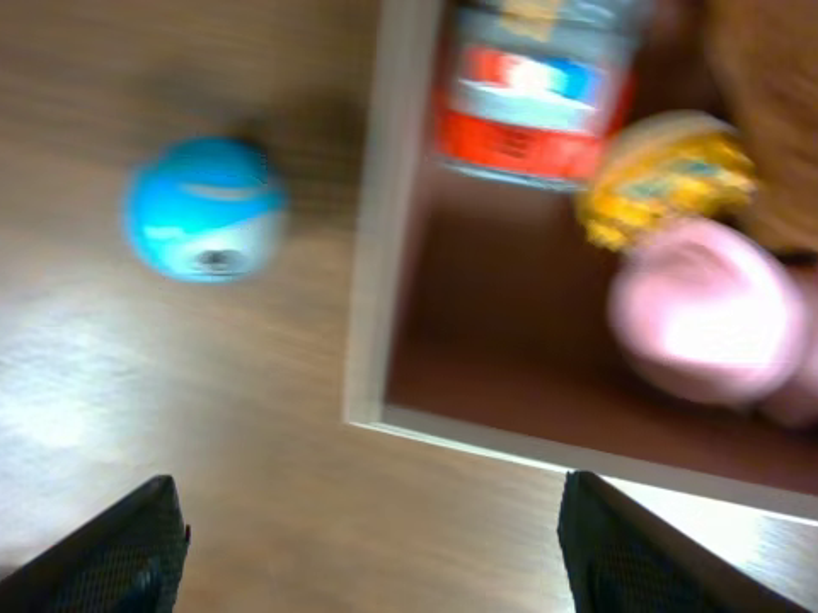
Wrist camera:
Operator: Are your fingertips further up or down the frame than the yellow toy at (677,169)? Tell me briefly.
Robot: The fingertips are further down in the frame.
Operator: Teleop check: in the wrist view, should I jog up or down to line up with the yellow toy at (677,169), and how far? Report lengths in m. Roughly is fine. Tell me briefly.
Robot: Move 0.03 meters up.
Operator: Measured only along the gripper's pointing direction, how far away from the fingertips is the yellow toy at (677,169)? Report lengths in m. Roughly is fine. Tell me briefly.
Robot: Something like 0.11 meters.
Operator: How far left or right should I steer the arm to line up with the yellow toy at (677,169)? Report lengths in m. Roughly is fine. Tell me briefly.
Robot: Roughly 0.10 meters to the right for the yellow toy at (677,169).
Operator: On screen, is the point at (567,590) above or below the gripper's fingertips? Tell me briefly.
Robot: The point at (567,590) appears below the gripper's fingertips in the frame.
